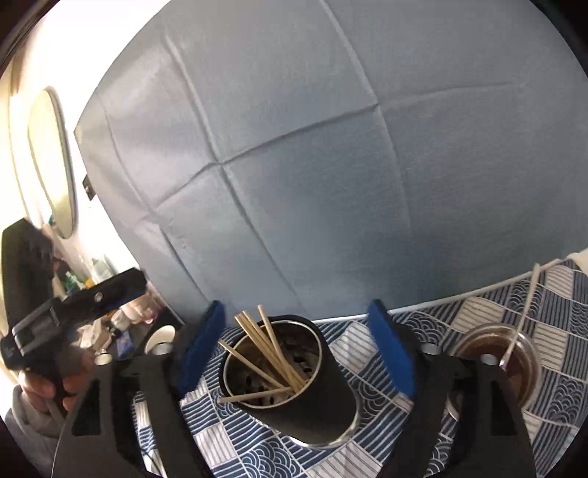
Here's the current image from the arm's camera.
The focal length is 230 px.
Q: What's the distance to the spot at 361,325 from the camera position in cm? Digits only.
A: 35.6
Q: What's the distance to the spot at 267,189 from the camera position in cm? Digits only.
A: 28.1
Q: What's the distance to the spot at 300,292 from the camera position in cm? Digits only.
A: 37.0
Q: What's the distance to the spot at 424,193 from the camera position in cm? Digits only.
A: 23.4
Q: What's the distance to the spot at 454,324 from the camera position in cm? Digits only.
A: 27.2
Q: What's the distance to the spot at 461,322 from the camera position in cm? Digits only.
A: 26.7
